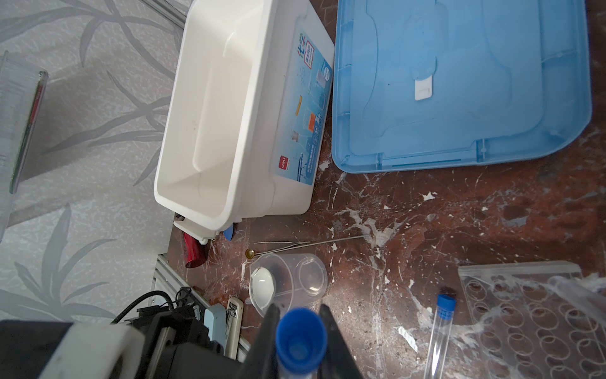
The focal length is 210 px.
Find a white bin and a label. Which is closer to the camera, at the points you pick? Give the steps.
White bin: pixel (240, 152), depth ≈ 21.8 cm
Label: pixel (304, 108), depth ≈ 30.2 cm
Comparison: 21.8 < 30.2
Closer: white bin
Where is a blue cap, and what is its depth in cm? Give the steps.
Pixel: (301, 338)
Edge pixels: (275, 341), (327, 341)
Size in pixels = 327 - 275 = 52 px
Actual size ≈ 1.6 cm
Distance from the camera = focal length × actual size / size in pixels = 210 × 1.6 / 52 = 6.5 cm
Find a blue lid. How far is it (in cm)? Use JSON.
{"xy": [493, 59], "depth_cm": 23.0}
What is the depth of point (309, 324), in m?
0.070
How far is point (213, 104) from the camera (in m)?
0.410
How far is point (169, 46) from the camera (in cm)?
69.0
